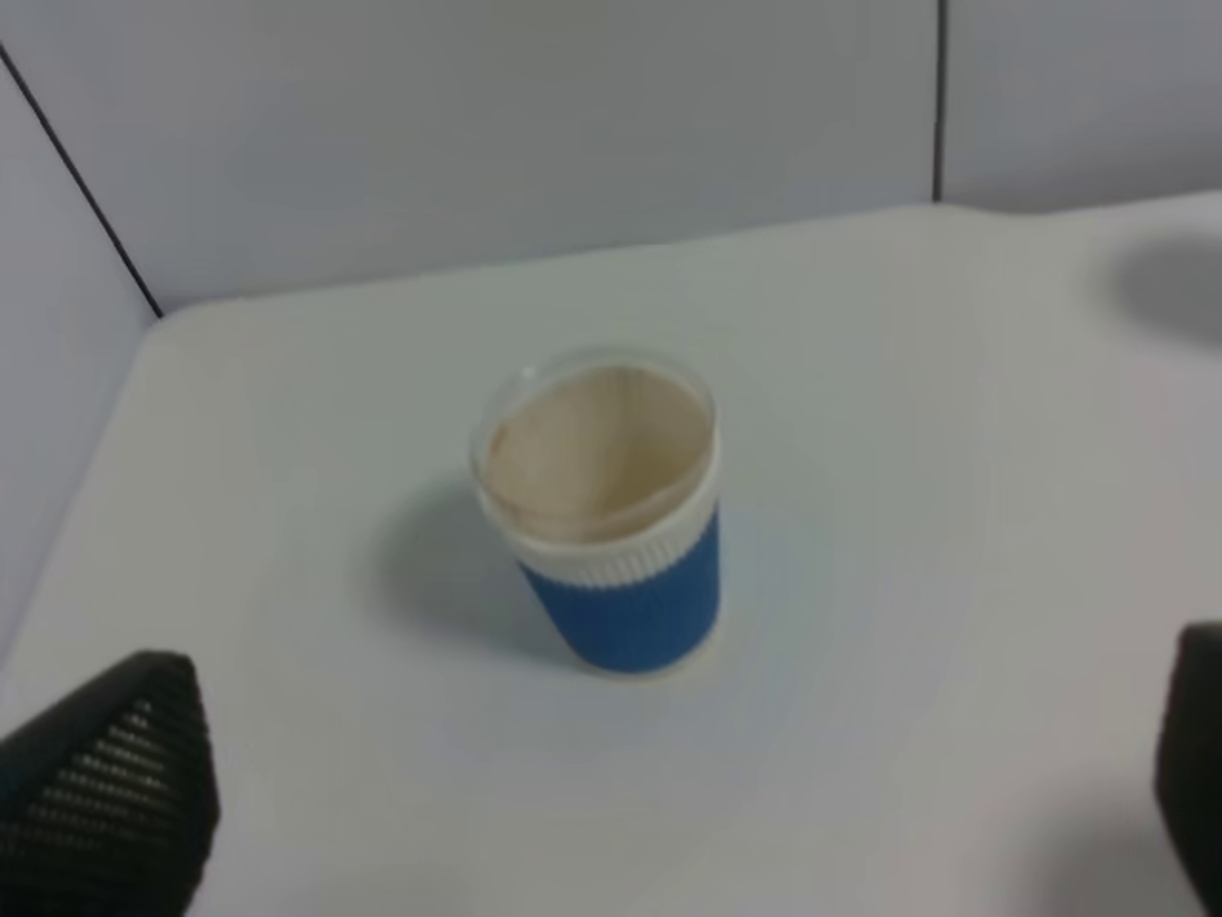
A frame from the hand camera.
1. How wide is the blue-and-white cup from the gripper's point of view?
Around 2.5 inches.
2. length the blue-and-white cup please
Around 3.9 inches.
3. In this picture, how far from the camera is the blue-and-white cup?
Around 13.5 inches.
